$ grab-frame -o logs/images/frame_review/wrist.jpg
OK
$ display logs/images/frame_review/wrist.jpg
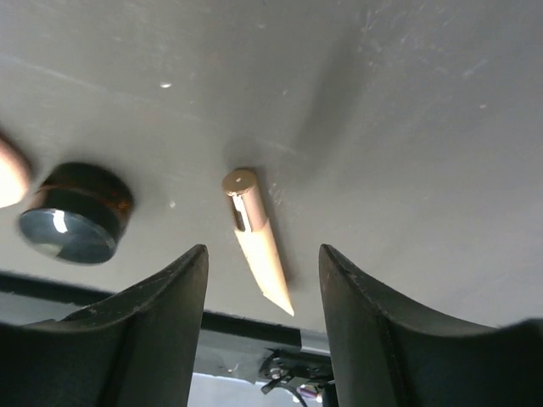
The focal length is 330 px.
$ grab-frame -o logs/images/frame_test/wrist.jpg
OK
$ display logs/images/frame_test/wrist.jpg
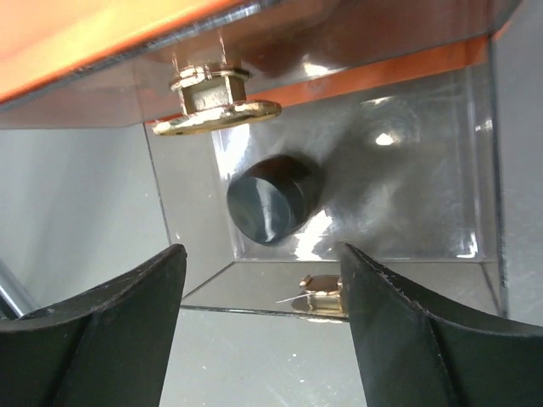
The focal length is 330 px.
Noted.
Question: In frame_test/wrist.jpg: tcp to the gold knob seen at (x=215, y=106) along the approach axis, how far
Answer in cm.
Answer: 0.8 cm.

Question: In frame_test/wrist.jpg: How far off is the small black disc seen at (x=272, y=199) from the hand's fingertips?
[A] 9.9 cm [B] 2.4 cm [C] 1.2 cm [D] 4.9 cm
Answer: B

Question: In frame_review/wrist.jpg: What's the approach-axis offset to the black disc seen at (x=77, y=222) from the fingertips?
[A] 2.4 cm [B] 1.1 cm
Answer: B

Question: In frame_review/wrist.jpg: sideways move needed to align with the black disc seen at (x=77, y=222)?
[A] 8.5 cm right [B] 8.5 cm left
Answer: B

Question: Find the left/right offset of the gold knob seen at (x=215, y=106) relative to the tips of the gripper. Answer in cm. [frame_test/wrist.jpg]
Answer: 1.3 cm left.

